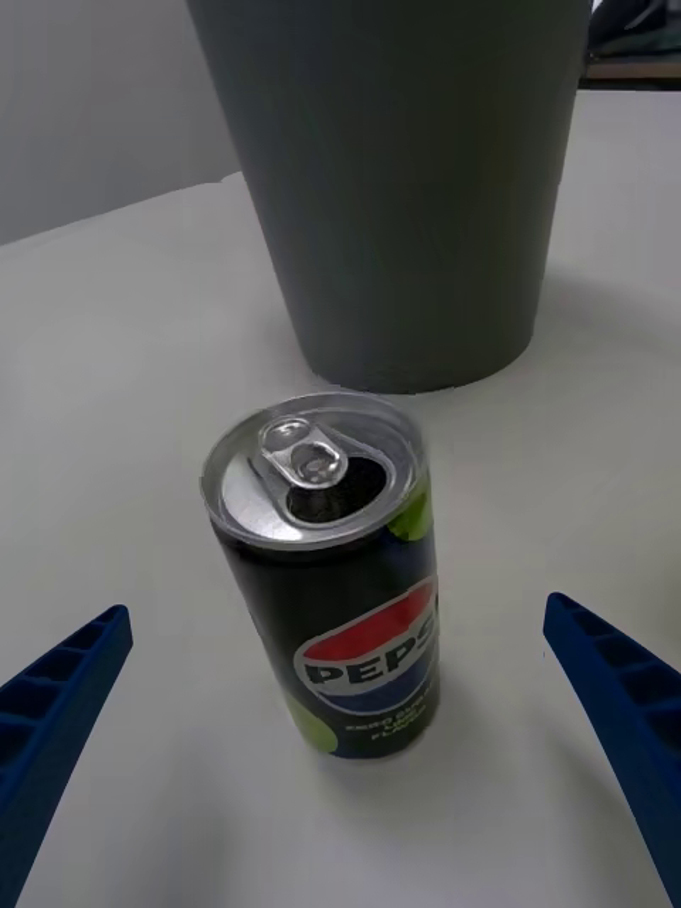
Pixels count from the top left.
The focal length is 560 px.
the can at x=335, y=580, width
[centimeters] 5 cm
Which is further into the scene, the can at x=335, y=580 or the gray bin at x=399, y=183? the gray bin
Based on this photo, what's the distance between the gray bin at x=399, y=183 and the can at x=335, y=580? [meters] 0.20 m
